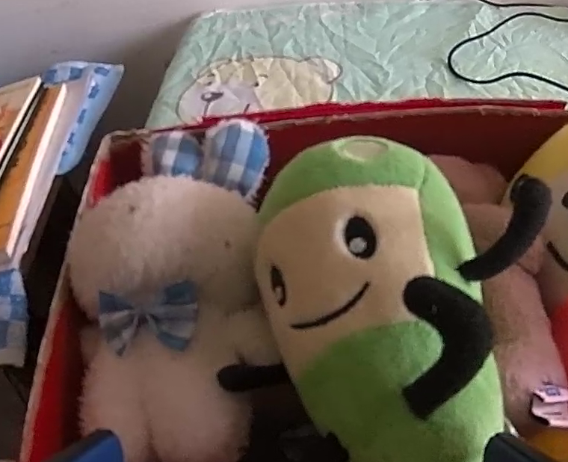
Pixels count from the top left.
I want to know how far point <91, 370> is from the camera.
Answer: Around 20.1 cm.
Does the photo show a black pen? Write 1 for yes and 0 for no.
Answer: 0
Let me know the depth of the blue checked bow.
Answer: Approximately 19.8 cm.
